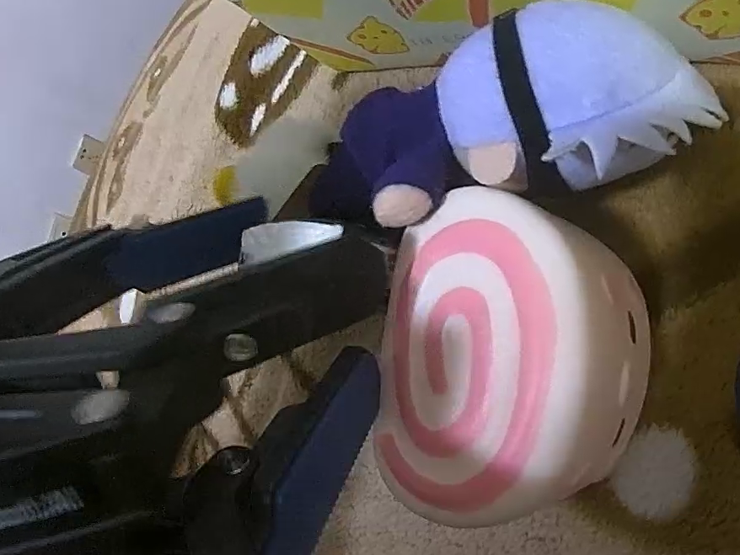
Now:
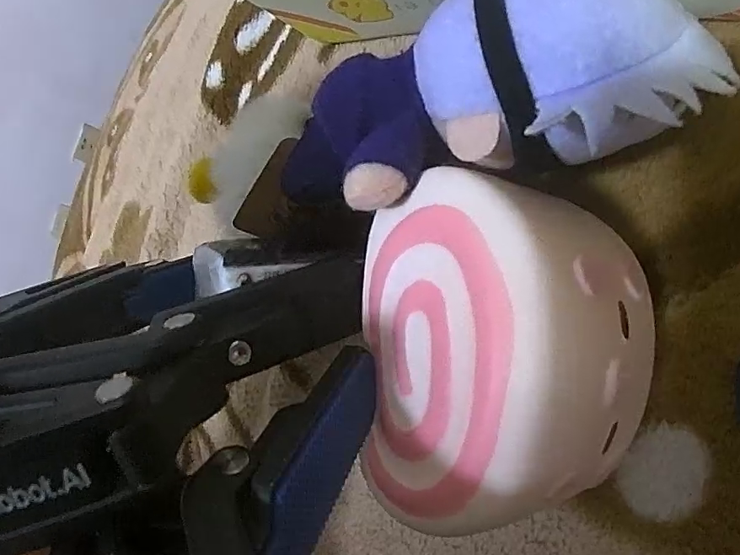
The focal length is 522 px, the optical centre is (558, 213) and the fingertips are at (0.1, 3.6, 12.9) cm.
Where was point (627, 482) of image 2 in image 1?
[621, 482]
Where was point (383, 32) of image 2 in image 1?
[398, 64]
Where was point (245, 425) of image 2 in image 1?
[250, 422]
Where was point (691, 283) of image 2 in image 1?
[680, 300]
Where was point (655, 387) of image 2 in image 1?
[648, 395]
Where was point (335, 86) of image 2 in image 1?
[363, 116]
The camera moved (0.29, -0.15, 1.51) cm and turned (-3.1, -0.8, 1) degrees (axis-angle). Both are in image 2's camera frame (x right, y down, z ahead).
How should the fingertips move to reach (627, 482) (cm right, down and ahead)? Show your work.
Match in image 1: (621, 482)
Lens distortion: noticeable, but triangulation still works here
With the camera's turn undone = (621, 482) rotated by (3.1, 0.8, -1) degrees = (631, 446)
Parallax in y = 446 - 482 = -36 px
Pixels from centre = 446 - 213 = 233 px
Depth = (focal length · move down - pixels from centre · move ahead) / parallax = (522 · (-0.15) - 233 · 1.51) / (-36) = (-78.3 - 351.83) / (-36) = -430.13 / (-36) = 11.9 cm
Right of the camera ≈ 1.8 cm
Down from the camera ≈ 6.8 cm
Offset = (right, down, depth) - fingertips = (1.8, 6.8, 11.9) - (0.1, 3.6, 12.9) = (1.7, 3.2, -1.0) cm
If I closed now, would that point be between the fingertips? no
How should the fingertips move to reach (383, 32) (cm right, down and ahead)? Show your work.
Match in image 1: (398, 64)
Lens distortion: too large to triangulate
Depth by eye ≈ 18.6 cm
Right of the camera ≈ -6.8 cm
Down from the camera ≈ -7.1 cm
Offset = (right, down, depth) - fingertips = (-6.8, -7.1, 18.6) - (0.1, 3.6, 12.9) = (-6.9, -10.7, 5.7) cm
If I closed now, would that point be between the fingertips? no
